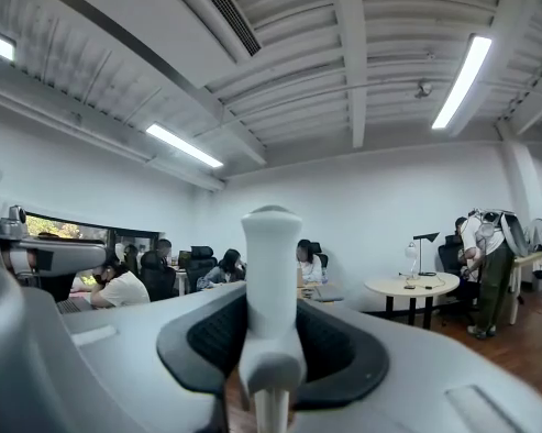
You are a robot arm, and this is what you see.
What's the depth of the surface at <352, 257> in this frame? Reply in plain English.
The surface at <352, 257> has a depth from the camera of 2230 mm.
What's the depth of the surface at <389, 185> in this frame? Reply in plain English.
The surface at <389, 185> has a depth from the camera of 2096 mm.
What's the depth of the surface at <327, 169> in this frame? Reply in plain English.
The surface at <327, 169> has a depth from the camera of 2535 mm.
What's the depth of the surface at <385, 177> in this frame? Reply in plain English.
The surface at <385, 177> has a depth from the camera of 2132 mm.
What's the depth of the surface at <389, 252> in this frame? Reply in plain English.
The surface at <389, 252> has a depth from the camera of 2014 mm.
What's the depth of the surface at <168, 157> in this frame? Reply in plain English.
The surface at <168, 157> has a depth from the camera of 2271 mm.
